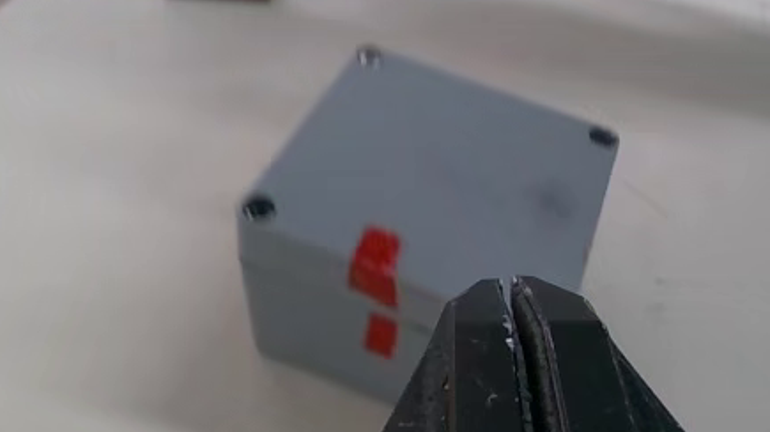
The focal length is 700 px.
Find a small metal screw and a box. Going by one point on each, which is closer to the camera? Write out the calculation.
Small metal screw: pixel (600, 135), depth ≈ 18.7 cm
Box: pixel (423, 183), depth ≈ 16.5 cm
Compare the depths: 16.5 < 18.7
Closer to the camera: box
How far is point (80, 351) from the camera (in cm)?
18.2
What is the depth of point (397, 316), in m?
0.156
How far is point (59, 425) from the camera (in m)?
0.170
